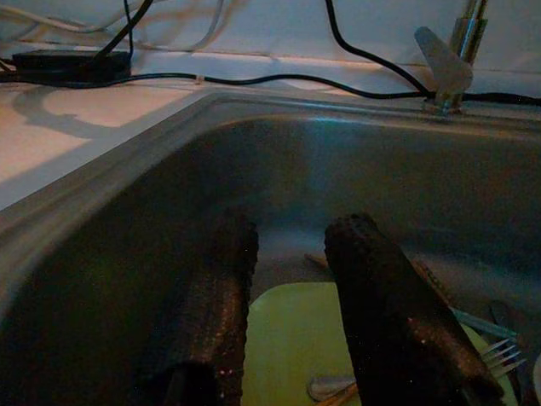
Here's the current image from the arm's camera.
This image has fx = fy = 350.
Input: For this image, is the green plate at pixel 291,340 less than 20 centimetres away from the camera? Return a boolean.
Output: False
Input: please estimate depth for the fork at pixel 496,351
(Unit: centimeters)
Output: 30.2 centimetres.
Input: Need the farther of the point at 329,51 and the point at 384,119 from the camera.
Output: The point at 329,51.
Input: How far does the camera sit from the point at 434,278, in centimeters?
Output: 36.7 centimetres.
